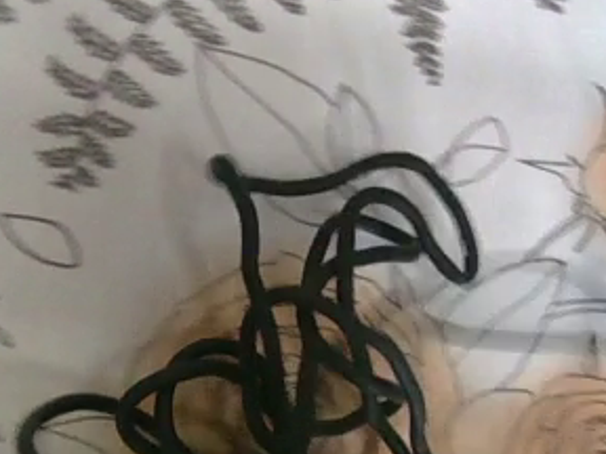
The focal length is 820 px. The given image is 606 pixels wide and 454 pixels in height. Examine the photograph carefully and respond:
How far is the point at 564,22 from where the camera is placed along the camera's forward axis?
0.108m

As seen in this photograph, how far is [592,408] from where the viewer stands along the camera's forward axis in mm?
108

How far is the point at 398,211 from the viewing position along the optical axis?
3.95 inches

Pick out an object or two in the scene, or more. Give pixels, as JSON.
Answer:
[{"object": "knotted black cable", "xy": [295, 377]}]

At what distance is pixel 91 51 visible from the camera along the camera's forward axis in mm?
90

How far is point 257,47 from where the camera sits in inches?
3.77

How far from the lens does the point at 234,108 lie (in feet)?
0.311

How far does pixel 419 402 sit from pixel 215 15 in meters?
0.052

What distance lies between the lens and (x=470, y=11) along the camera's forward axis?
0.341 feet

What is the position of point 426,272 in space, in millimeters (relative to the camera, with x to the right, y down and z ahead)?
(15, 6, 101)

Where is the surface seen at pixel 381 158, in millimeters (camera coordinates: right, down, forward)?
(9, -8, 100)

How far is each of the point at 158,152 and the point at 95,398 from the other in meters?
0.028

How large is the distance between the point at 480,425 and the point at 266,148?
44 mm

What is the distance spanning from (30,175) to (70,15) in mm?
18

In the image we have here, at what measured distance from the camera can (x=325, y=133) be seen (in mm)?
98
